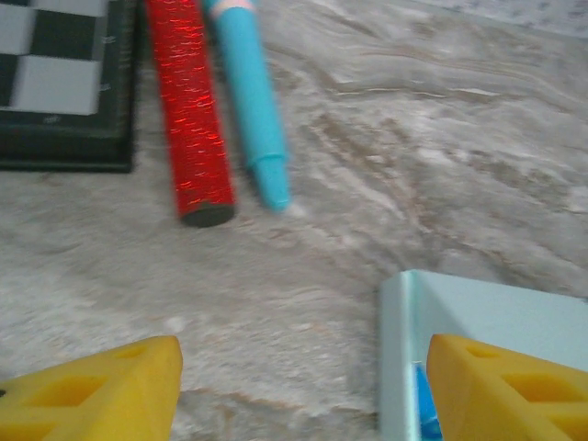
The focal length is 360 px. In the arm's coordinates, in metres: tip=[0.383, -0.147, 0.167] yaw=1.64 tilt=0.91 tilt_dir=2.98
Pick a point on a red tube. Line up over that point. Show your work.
Red tube: at (191, 119)
Spot straight below the gripper: (235, 374)
Gap right in the image ≈ -0.046 m
Gap up in the image ≈ 0.155 m
Image right, in the arm's axes = (cos(yaw), sin(yaw)) = (cos(1.64), sin(1.64)) = (-0.069, 0.998)
Image up, in the arm's axes = (-sin(yaw), cos(yaw)) = (-0.998, -0.069)
Move = gap right * image right + gap up * image up = -0.046 * (-0.069, 0.998) + 0.155 * (-0.998, -0.069) = (-0.152, -0.057) m
Target = tip + move = (0.383, -0.147) + (-0.152, -0.057) = (0.231, -0.204) m
Length of the move = sqrt((-0.152)^2 + (-0.057)^2) = 0.162 m
Lined up already (within 0.02 m)? 0.162 >= 0.02, so no
